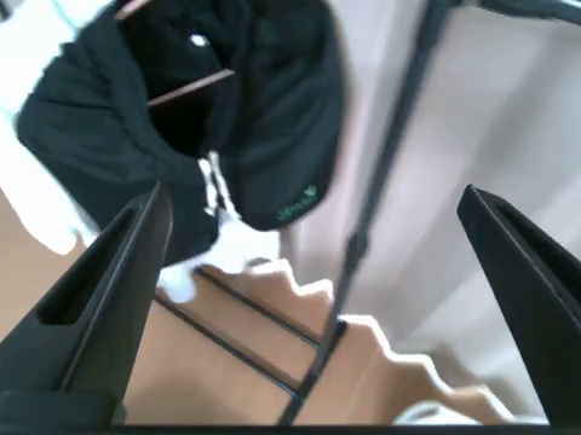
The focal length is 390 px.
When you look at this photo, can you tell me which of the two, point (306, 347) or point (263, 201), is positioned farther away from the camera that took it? Probably point (306, 347).
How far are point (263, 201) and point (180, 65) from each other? Around 25 cm, point to point.
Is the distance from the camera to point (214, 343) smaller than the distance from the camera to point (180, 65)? no
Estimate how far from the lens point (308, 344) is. The camera is 129 cm from point (308, 344).
